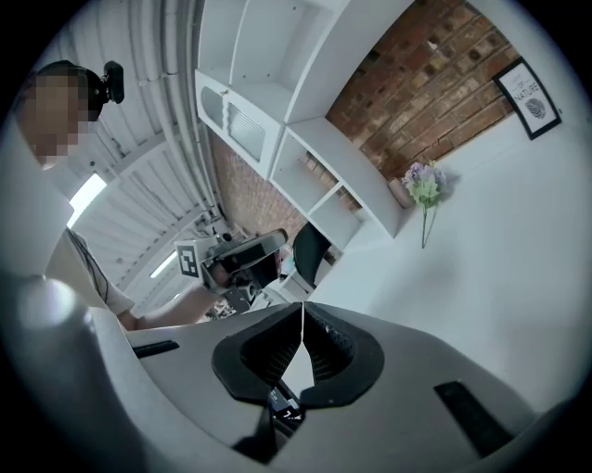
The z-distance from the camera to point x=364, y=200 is 39.0 cm.
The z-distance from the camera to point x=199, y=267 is 18.4 cm.
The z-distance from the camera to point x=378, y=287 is 31.2 cm.
